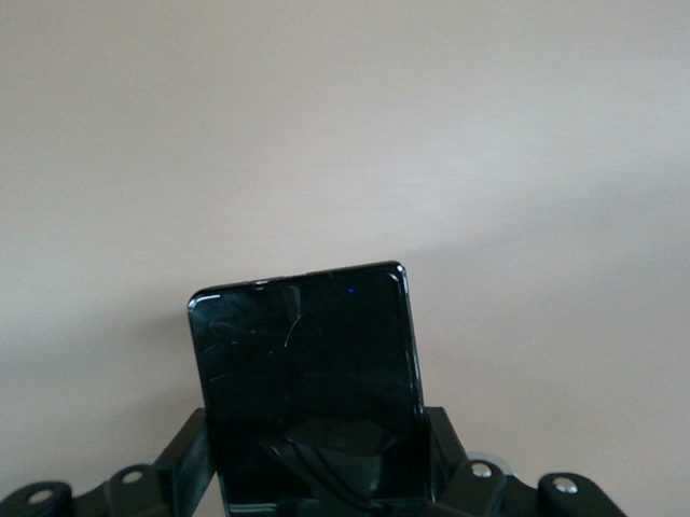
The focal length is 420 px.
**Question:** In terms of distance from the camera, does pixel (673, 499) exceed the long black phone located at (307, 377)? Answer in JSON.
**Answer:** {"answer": true}

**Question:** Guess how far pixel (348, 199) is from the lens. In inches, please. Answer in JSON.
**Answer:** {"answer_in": 9.7}

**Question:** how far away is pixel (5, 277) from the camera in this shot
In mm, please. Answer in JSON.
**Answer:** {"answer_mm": 221}

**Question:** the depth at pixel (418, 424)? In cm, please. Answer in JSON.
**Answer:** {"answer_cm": 13.4}

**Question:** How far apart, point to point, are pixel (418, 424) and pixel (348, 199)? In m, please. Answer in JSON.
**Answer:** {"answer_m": 0.146}

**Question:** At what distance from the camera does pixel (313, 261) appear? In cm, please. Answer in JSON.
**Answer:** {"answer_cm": 24.5}

